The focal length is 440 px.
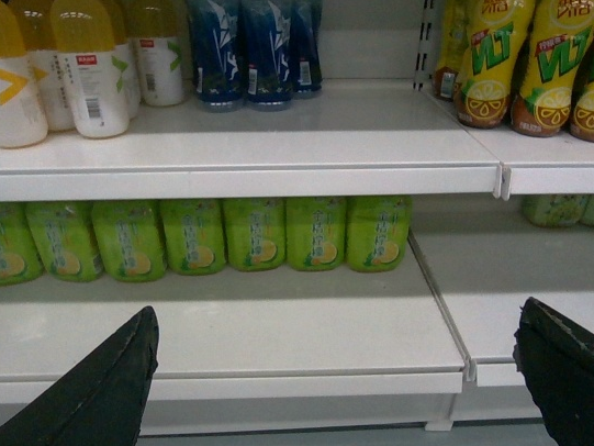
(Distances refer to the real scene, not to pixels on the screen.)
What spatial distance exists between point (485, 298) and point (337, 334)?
0.818 ft

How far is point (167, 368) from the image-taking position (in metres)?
0.59

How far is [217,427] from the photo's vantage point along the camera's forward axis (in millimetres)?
665

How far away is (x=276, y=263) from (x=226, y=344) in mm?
176

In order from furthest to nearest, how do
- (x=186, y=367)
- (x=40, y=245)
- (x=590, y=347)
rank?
(x=40, y=245)
(x=186, y=367)
(x=590, y=347)

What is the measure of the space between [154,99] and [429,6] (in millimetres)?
478

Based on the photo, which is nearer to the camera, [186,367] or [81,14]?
[81,14]

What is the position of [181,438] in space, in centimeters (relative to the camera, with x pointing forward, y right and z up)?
(68.4, -18.0, -33.7)

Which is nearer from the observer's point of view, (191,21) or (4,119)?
(4,119)

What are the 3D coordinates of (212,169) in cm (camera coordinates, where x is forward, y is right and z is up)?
(48.6, -9.4, 5.9)

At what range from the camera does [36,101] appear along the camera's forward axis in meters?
0.52

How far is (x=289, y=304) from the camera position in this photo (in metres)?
0.69

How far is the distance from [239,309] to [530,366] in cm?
60.8

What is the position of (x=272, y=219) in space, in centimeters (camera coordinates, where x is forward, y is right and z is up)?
(69.7, -3.8, 0.7)

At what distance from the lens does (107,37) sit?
513 mm

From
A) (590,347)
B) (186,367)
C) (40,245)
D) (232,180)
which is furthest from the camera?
(40,245)

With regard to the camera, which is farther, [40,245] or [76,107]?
[40,245]

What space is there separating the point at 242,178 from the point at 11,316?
1.493 ft

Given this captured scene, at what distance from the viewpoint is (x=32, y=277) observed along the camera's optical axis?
72.5cm

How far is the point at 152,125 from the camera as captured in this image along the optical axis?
0.60 metres

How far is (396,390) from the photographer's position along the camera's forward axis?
1.941 ft

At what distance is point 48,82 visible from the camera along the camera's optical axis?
0.54 m

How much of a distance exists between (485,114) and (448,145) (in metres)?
0.09
